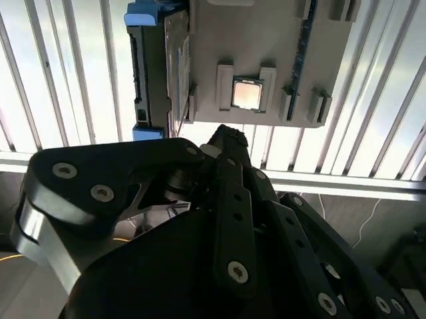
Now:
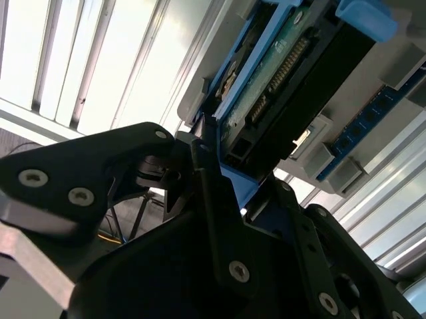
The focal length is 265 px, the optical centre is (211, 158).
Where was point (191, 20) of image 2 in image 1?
hidden
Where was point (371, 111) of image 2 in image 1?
[301, 45]
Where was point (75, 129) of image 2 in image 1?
hidden
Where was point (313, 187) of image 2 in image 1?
[297, 129]
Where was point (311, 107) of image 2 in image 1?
[161, 75]
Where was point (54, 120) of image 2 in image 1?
hidden
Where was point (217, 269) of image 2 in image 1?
on the gripper
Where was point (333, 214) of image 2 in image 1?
[333, 145]
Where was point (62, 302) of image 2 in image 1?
on the gripper
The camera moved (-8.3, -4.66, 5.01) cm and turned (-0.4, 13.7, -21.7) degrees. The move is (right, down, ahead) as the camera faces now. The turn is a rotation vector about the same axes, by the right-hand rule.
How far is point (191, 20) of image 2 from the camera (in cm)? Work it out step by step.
In image 1: hidden, so can't triangulate
Depth by eye ≈ 22.5 cm
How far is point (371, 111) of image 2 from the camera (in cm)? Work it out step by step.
In image 1: (301, 45)
Lens distortion: small
With the camera's turn undone = (301, 45) rotated by (0.4, -13.7, 21.7) degrees = (269, 78)
Shift in x = 269 - 371 = -102 px
Pixels from centre = 269 - 211 = 58 px
Depth = (focal length × move right - pixels from centre × move ahead) / shift = (265 × (-8.3) - 58 × 5.01) / (-102) = (-2199.5 - 290.58) / (-102) = -2490.08 / (-102) = 24.4 cm
